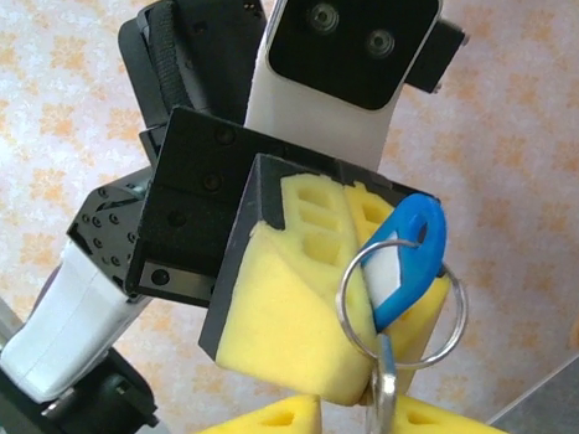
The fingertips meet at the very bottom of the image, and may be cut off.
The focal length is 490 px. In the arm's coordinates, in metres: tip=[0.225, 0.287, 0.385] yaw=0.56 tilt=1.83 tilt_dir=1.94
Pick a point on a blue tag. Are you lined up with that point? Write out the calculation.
Blue tag: pixel (403, 251)
Spot straight below the gripper: (351, 416)
Gap right in the image: about 0.027 m
Gap up in the image: about 0.005 m
Image right, in the arm's axes = (cos(yaw), sin(yaw)) = (cos(0.56), sin(0.56)) = (0.847, 0.531)
Image up, in the arm's axes = (-sin(yaw), cos(yaw)) = (-0.531, 0.847)
Move = gap right * image right + gap up * image up = 0.027 * (0.847, 0.531) + 0.005 * (-0.531, 0.847) = (0.020, 0.019) m
Target = tip + move = (0.225, 0.287) + (0.020, 0.019) = (0.245, 0.306) m
Length of the move = sqrt(0.020^2 + 0.019^2) = 0.028 m
Lined up (within 0.02 m)? 0.028 >= 0.02, so no
